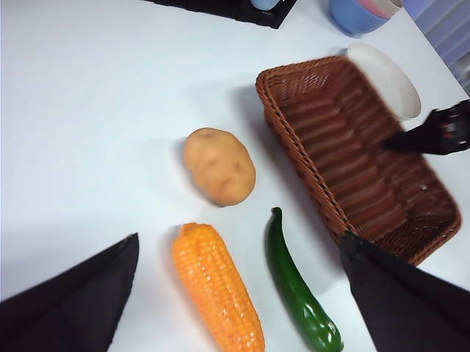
If the robot picked up the basket at (352, 147), it would carry it to the corn by moving it to the left in the frame.
depth from camera, the corn vs the basket at (352, 147): closer
Along the image's vertical axis, the basket at (352, 147) is displaced from the corn in this direction: up.
